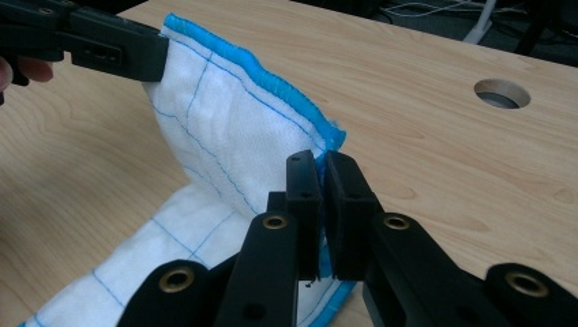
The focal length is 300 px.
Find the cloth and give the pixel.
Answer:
(232,116)

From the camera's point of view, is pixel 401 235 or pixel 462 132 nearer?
pixel 401 235

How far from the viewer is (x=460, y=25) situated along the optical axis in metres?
1.625

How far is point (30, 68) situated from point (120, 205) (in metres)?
0.118

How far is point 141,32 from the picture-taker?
5.44 inches

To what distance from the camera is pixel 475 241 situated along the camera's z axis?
0.197 metres

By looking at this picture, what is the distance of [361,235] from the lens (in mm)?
74

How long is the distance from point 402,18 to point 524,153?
1759 mm

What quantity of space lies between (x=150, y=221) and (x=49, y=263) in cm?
7.4

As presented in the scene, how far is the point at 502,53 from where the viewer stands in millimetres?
341

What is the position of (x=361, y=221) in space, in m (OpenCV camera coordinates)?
(0.018, 0.014, 0.073)

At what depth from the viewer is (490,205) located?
214 mm

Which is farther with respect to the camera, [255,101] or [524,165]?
[524,165]

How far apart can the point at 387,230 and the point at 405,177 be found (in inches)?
7.12

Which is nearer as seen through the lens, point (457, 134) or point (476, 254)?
point (476, 254)

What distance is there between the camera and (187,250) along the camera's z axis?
0.193 meters

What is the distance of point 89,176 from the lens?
256mm

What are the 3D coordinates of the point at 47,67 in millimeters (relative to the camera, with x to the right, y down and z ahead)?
(-124, -49, 151)
